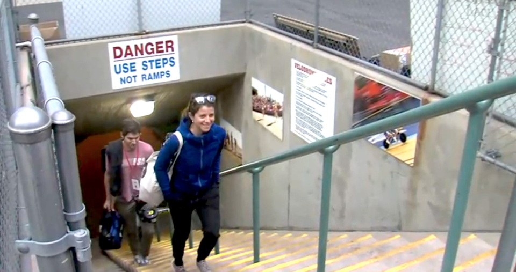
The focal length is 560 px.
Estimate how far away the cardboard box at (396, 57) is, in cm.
529.3
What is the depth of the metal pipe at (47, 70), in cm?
189.5
